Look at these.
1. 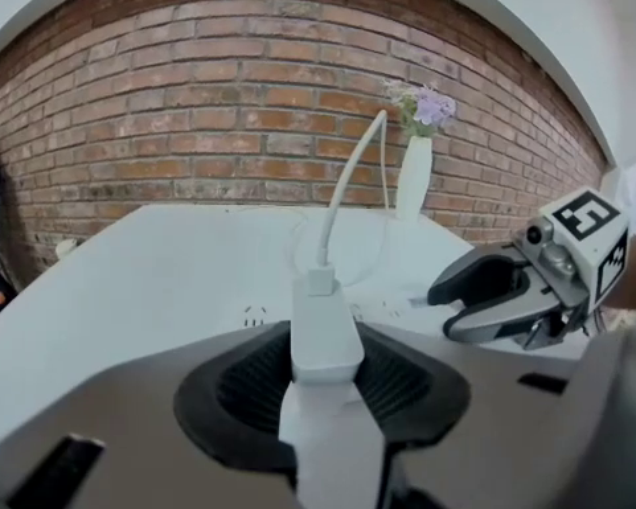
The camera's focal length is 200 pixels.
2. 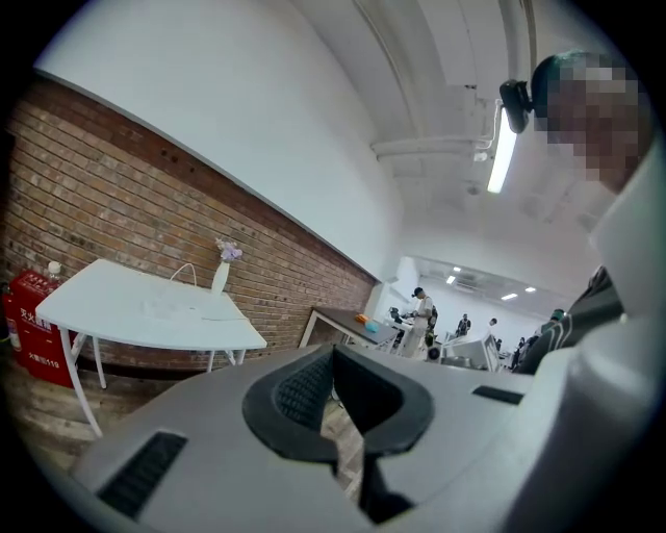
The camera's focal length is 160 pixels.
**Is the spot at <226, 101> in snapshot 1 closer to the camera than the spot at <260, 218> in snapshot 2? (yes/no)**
yes

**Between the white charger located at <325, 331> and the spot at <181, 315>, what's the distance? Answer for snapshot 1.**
5.8 inches

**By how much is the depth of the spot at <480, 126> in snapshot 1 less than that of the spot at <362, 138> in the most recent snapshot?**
41.2 inches

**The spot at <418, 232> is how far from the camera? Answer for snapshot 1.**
17.3 inches

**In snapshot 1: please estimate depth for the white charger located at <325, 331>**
3.8 inches

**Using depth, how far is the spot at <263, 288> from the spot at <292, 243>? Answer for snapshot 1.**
5.9 inches

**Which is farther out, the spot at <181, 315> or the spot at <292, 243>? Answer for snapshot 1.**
the spot at <292, 243>

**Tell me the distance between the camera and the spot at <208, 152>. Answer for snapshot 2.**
22.7 inches

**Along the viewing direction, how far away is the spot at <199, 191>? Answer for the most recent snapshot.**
27.4 inches

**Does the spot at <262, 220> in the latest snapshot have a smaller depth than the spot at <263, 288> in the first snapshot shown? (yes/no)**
no

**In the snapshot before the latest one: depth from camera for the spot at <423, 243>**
15.1 inches

